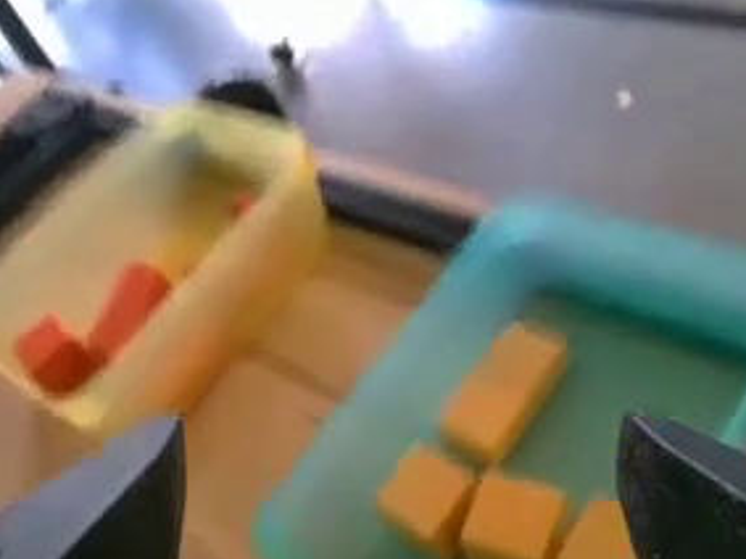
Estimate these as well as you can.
Q: How wide must the gripper open to fit around the brightly pale block @ (504, 391)?
A: It measures about 31 millimeters.
Q: Work out whether the teal bin @ (673, 309) or the orange block @ (141, 286) is the more distant one.
A: The orange block is deeper.
Q: What is the distance between the camera and the yellow bin @ (146, 209)?
A: It's roughly 525 millimeters from the lens.
